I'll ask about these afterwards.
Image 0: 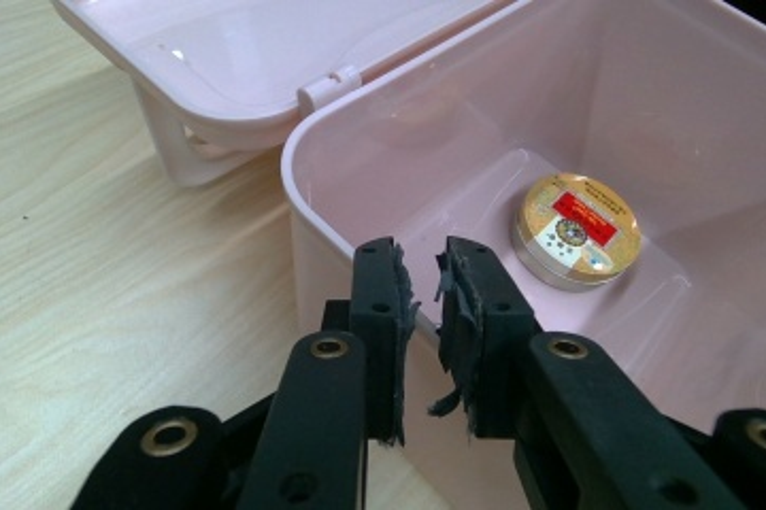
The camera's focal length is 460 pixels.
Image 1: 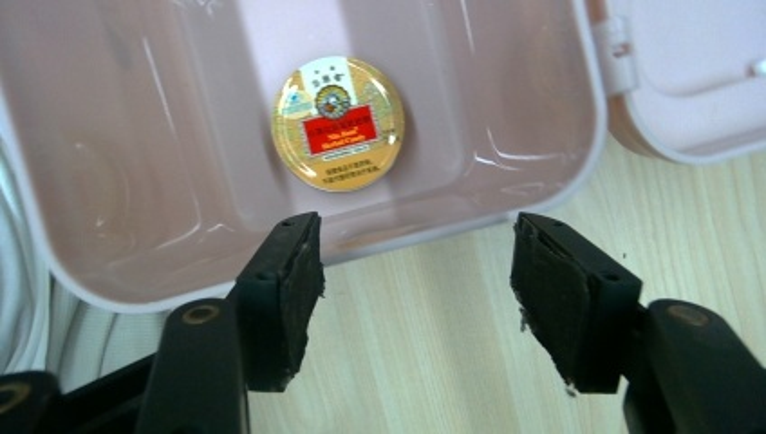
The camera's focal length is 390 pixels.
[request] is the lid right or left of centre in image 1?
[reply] right
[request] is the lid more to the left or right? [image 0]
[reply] left
